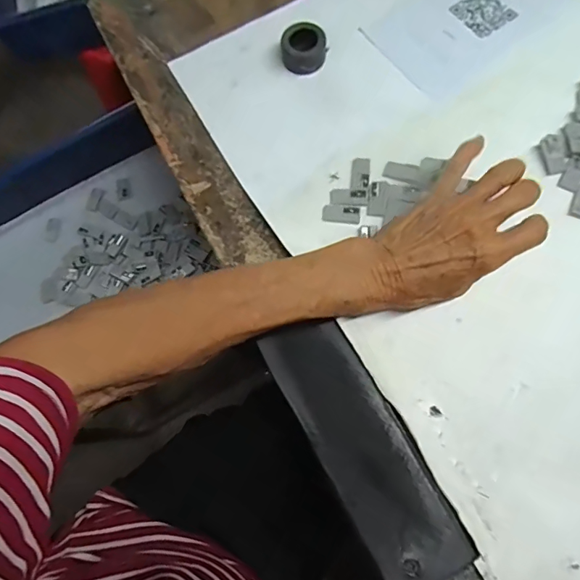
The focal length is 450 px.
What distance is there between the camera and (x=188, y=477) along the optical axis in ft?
1.75

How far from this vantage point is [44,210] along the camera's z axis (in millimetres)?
552

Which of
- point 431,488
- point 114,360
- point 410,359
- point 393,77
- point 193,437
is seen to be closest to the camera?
point 114,360

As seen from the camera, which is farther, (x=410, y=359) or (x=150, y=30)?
(x=150, y=30)

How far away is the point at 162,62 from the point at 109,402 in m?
0.31

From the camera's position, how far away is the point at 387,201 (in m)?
0.35

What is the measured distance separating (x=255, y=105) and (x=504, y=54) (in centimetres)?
22.1

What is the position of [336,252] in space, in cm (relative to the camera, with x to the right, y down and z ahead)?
(3.0, -2.4, 29.2)

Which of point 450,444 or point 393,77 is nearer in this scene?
point 450,444

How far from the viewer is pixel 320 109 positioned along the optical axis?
38.2cm

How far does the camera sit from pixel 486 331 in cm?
32.2

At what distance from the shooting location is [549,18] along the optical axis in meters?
0.40

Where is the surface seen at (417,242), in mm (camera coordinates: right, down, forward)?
(83, -31, 294)

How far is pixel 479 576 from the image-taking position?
0.910ft

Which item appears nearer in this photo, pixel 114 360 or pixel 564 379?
pixel 114 360

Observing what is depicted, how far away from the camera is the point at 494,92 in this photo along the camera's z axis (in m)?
0.38

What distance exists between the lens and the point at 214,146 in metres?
0.38

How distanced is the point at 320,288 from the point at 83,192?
41.0 centimetres

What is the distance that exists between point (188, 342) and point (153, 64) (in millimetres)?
285

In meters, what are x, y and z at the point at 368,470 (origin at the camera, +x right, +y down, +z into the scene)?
(0.051, 0.117, 0.291)

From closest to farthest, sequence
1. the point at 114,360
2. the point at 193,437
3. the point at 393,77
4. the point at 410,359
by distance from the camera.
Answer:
1. the point at 114,360
2. the point at 410,359
3. the point at 393,77
4. the point at 193,437

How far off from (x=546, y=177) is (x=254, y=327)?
0.857 ft

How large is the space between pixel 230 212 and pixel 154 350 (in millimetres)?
154
